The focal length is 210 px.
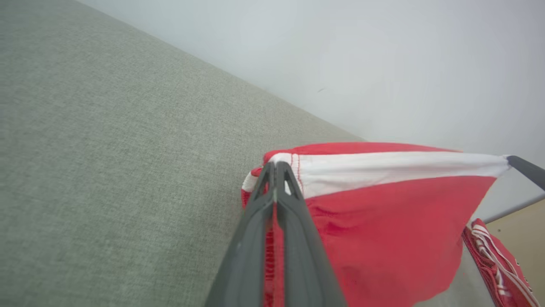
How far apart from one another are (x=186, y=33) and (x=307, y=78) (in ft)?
0.917

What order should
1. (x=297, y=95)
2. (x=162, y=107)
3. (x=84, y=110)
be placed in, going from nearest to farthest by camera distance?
(x=84, y=110)
(x=162, y=107)
(x=297, y=95)

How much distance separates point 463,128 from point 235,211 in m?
0.754

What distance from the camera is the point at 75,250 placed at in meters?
0.108

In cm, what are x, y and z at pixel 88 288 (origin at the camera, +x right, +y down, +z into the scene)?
(-9.8, 6.7, 10.3)

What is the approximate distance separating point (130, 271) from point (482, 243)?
0.537 metres

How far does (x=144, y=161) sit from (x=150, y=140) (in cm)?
2.2

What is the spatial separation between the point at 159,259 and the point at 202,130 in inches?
4.80

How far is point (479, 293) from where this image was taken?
309 mm

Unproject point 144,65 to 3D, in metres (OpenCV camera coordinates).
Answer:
(-0.144, -0.109, 0.225)

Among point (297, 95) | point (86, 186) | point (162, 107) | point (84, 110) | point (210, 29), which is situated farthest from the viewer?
point (297, 95)

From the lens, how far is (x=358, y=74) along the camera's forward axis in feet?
1.591

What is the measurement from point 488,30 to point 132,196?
69.7 centimetres

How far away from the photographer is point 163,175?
0.517 ft

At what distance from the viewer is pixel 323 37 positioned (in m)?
0.427

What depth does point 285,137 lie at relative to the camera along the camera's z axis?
278 mm

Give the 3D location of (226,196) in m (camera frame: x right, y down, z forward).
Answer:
(-0.039, 0.030, 0.175)

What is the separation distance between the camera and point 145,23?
0.395 m

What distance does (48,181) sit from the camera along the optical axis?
118 millimetres

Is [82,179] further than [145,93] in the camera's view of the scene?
No

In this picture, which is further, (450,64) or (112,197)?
(450,64)

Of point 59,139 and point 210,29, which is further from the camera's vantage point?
point 210,29

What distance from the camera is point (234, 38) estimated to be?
16.76 inches
